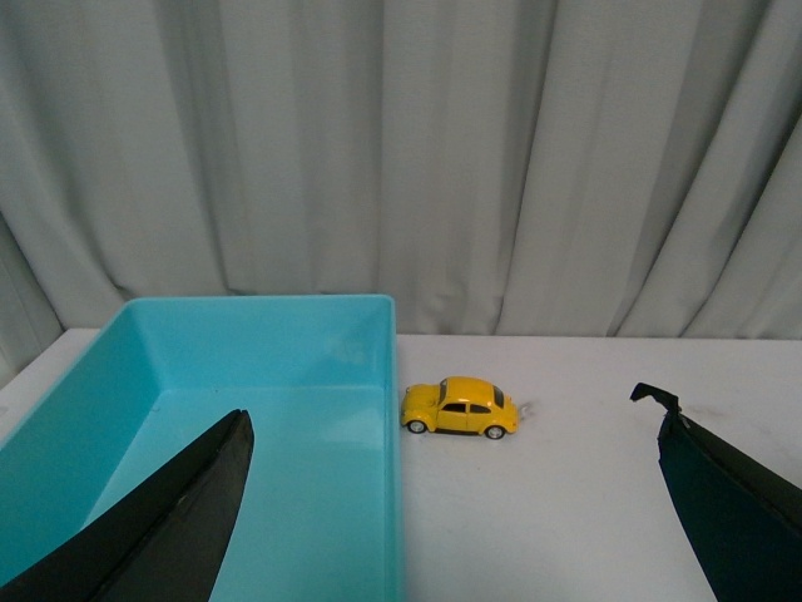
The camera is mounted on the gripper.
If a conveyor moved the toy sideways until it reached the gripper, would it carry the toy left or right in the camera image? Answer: left
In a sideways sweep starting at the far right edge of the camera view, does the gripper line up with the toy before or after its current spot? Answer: before
